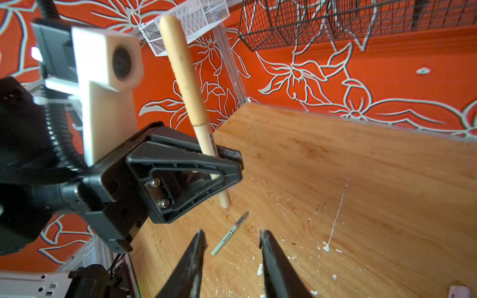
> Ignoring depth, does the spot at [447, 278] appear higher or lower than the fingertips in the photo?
In the photo, the spot at [447, 278] appears lower than the fingertips.
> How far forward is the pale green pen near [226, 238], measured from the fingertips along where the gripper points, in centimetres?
Around 20.8 cm to go.
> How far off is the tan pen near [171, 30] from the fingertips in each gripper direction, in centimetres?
Move the gripper 3.1 cm to the left, 9.8 cm up and 4.3 cm forward.
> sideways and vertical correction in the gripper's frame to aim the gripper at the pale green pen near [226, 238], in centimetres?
To line the gripper up with the pale green pen near [226, 238] in its own frame, it should move 1.4 cm to the left and 29.2 cm down.
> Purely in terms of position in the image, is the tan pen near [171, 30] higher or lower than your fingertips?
In the image, the tan pen near [171, 30] appears higher than the fingertips.
